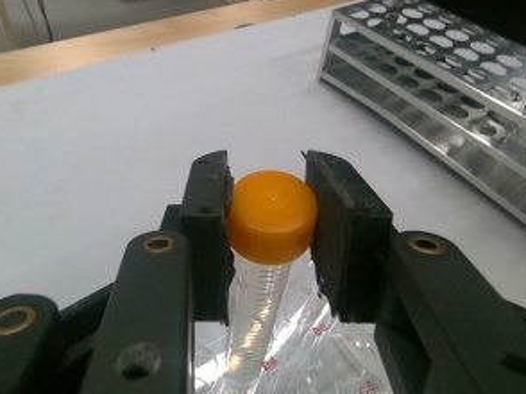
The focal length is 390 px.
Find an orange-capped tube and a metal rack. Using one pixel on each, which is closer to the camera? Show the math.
Orange-capped tube: pixel (272, 210), depth ≈ 9.7 cm
Metal rack: pixel (446, 77), depth ≈ 28.3 cm
Compare the depths: 9.7 < 28.3
Closer to the camera: orange-capped tube
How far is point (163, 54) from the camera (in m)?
0.414
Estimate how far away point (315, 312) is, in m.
0.220
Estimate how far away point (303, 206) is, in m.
0.098
